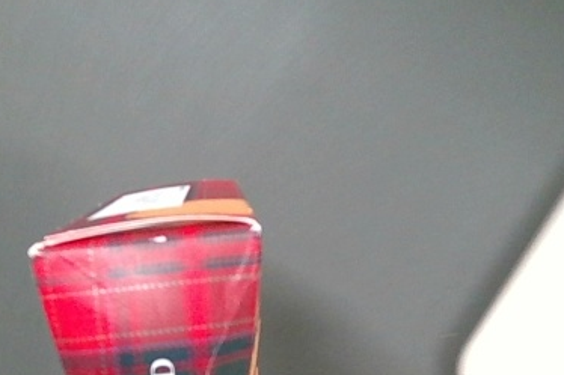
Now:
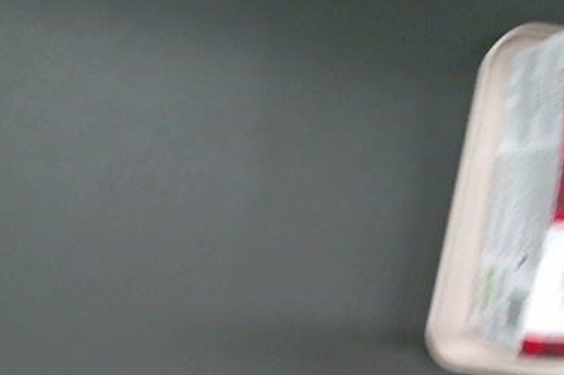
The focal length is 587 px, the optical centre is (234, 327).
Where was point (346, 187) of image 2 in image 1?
[432, 114]
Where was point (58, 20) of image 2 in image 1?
out of view
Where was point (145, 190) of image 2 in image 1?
[147, 6]
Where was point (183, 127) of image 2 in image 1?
out of view
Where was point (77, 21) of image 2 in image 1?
out of view
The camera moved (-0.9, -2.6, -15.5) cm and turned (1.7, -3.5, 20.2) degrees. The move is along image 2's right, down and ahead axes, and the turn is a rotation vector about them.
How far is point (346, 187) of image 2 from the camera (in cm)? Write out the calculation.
In image 1: (432, 114)
Lens distortion: small
With the camera's turn undone = (432, 114) rotated by (-1.7, 3.5, -20.2) degrees = (385, 68)
Disparity in y = 68 - 187 = -119 px
Pixels from centre = 68 - 327 = -259 px
Depth = (focal length × move down - pixels from centre × move ahead) / disparity = (587 × (-2.6) - (-259) × (-15.5)) / (-119) = (-1526.2 - 4014.5) / (-119) = -5540.7 / (-119) = 46.6 cm
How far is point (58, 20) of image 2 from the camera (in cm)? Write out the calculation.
In image 1: out of view, so can't triangulate
Depth ≈ 43.4 cm
